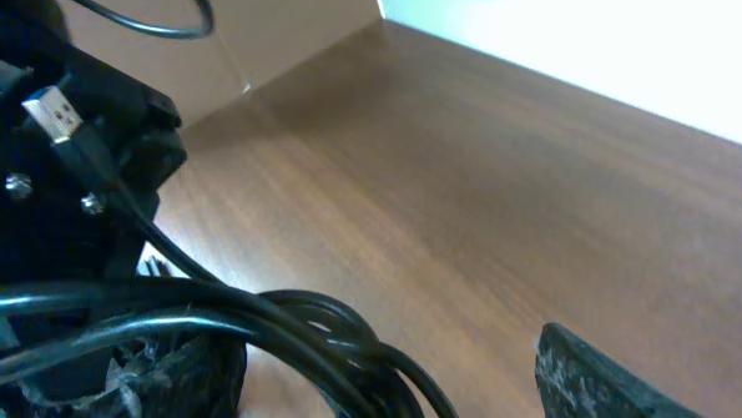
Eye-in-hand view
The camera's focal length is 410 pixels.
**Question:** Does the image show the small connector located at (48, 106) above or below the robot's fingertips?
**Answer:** above

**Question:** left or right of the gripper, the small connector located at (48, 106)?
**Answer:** left

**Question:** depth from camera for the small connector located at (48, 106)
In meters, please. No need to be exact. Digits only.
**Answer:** 0.13

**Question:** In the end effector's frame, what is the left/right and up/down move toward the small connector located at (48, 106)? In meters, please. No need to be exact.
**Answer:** 0.11 to the left, 0.04 up

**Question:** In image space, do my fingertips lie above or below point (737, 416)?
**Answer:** above

